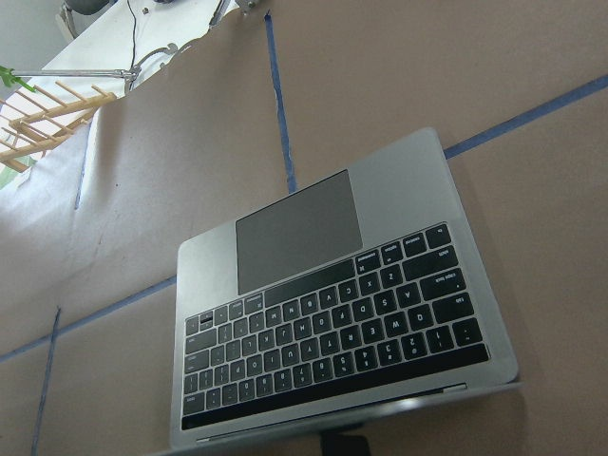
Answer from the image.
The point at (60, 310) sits 60.6 cm from the camera.
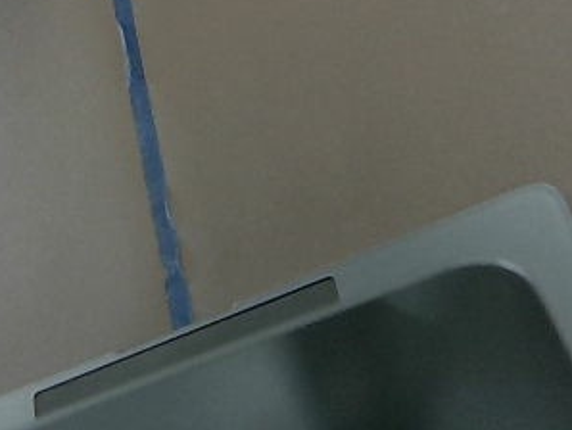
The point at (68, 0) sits 45.0 cm from the camera.
